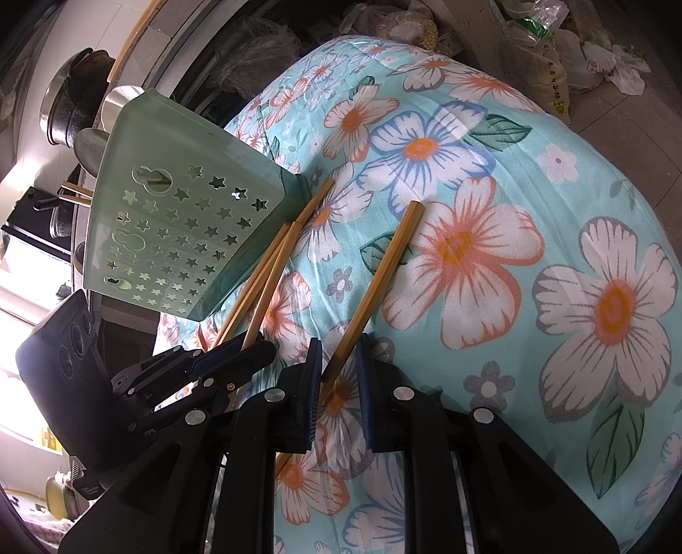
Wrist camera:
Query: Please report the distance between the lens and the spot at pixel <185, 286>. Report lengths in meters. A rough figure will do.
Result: The depth is 0.20 m.
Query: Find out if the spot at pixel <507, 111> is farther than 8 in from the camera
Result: nope
